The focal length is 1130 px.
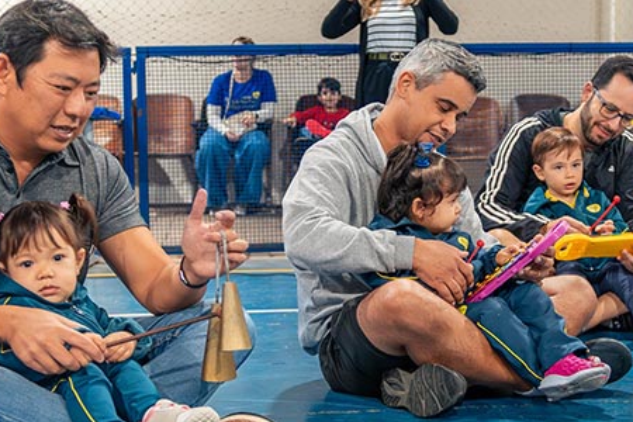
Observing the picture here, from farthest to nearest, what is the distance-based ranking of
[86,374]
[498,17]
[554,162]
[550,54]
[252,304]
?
[498,17]
[550,54]
[252,304]
[554,162]
[86,374]

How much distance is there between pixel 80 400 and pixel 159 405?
18 centimetres

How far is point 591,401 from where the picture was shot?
3518mm

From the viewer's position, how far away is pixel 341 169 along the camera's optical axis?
3.50 m

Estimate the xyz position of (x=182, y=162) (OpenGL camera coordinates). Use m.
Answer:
(-0.83, 0.30, -6.94)

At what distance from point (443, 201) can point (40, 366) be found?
1.47 metres

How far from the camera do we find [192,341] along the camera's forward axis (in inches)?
112

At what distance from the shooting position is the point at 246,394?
12.0 ft

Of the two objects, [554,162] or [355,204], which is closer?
[355,204]

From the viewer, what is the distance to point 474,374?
339cm

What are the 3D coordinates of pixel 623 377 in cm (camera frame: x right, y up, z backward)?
(104, -56, -386)

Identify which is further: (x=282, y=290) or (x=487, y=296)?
(x=282, y=290)

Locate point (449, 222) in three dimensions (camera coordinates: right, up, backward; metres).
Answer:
(0.41, -0.04, -3.47)

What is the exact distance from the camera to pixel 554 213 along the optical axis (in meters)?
4.51

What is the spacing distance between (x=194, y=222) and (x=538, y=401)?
4.65ft

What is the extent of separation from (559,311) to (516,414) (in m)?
1.04

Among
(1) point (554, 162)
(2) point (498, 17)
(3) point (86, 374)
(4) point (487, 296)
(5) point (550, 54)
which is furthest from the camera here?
(2) point (498, 17)

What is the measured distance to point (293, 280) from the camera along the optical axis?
6210 millimetres

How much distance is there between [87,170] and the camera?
294 centimetres

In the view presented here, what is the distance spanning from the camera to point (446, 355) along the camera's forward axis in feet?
10.8

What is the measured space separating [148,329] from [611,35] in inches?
364

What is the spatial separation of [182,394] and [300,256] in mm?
662

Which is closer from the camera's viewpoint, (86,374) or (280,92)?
(86,374)
